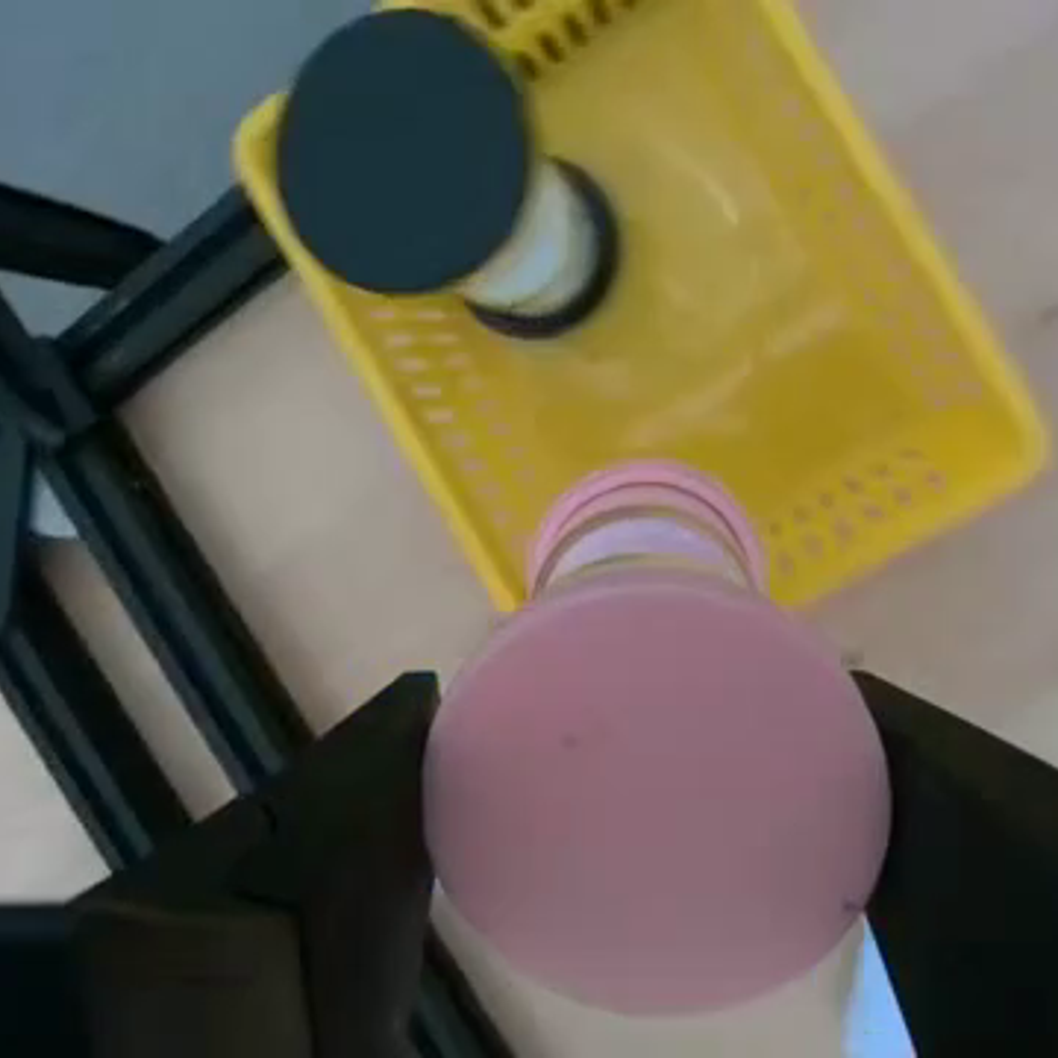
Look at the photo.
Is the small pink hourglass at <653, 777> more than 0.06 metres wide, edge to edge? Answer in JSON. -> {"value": false}
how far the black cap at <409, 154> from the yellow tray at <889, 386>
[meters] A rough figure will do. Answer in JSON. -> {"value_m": 0.14}
